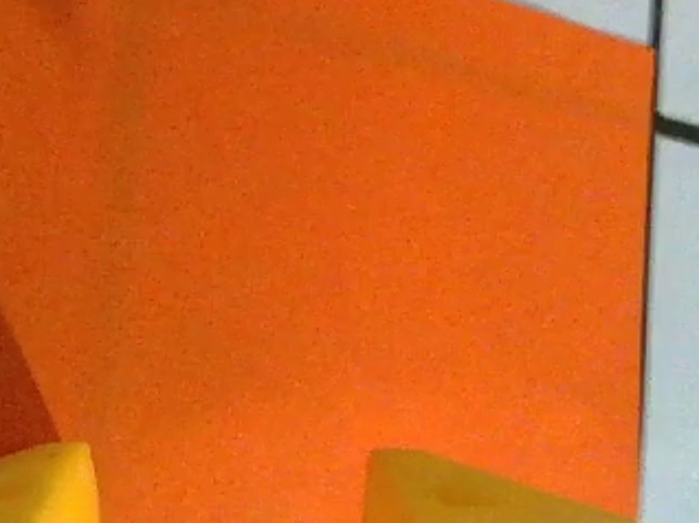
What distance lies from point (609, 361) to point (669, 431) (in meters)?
0.02

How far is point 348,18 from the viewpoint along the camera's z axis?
0.12 m

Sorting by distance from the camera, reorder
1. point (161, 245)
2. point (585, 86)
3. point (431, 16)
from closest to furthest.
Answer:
point (161, 245) → point (431, 16) → point (585, 86)

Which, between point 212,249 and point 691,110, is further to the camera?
point 691,110

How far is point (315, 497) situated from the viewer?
0.12 metres

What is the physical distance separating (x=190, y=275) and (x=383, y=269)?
0.03 metres

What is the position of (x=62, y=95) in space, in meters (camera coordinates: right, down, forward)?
(-0.031, -0.018, 0.090)

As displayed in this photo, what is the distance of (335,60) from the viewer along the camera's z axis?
11.4 centimetres

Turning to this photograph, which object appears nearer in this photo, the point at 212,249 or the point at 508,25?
the point at 212,249

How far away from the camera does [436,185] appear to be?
4.99 inches

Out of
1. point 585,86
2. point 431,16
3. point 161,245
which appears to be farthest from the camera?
point 585,86

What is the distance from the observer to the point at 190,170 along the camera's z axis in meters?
0.10

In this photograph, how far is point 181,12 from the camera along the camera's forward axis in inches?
3.90

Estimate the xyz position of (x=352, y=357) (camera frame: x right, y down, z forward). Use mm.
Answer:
(0, 12, 119)

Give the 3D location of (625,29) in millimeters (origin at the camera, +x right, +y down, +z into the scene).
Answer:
(46, -40, 153)

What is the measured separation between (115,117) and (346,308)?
0.04 meters

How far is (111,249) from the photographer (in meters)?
0.10

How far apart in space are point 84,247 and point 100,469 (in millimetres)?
25

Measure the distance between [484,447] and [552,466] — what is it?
16 mm

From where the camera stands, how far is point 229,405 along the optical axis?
10.7cm

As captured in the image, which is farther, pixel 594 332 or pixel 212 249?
pixel 594 332

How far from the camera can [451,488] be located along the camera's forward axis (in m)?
0.09
